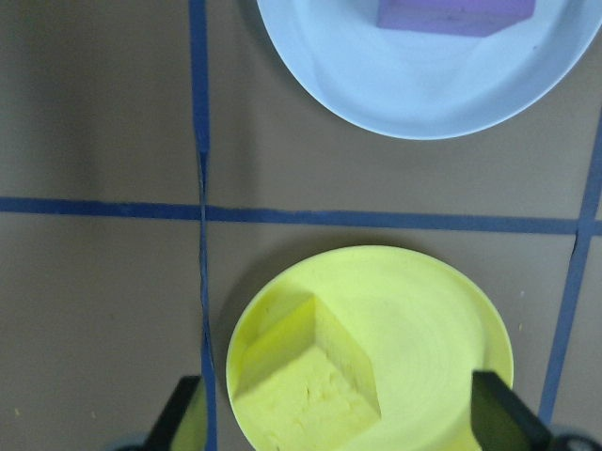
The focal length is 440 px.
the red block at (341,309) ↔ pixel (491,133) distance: Not in view.
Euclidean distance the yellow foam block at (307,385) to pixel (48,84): 9.8 in.
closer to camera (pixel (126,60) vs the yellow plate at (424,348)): Pixel (126,60).
